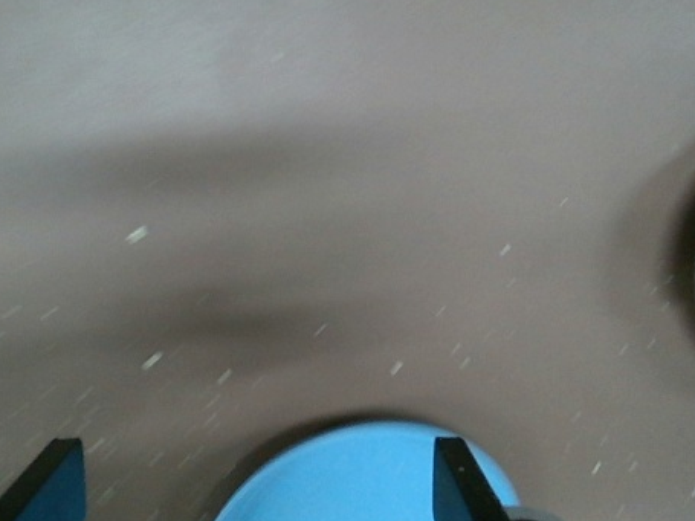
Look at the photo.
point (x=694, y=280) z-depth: 39.1 centimetres
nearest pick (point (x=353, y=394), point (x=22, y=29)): Point (x=22, y=29)
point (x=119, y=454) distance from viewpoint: 32.6 centimetres
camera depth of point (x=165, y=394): 32.3 centimetres
